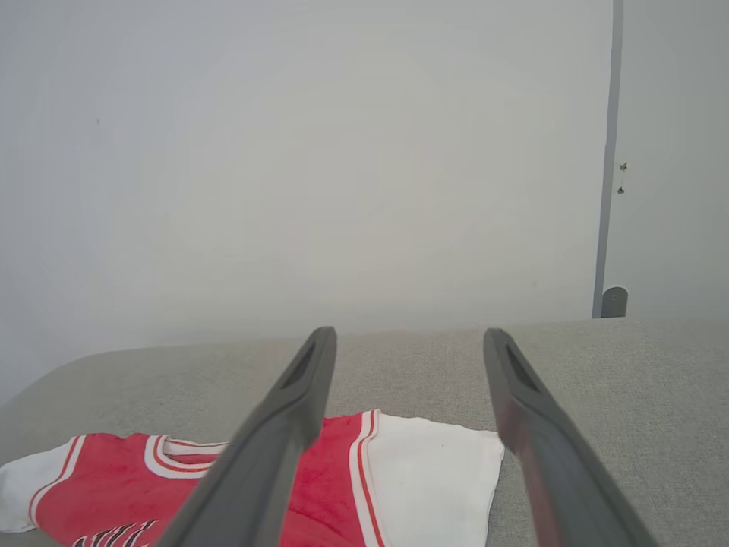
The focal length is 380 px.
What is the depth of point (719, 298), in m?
0.673
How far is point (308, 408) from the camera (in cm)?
8.9
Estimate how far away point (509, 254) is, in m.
0.618
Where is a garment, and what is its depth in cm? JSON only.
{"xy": [396, 473], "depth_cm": 30.7}
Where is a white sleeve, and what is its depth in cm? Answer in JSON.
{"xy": [433, 460], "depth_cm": 31.2}
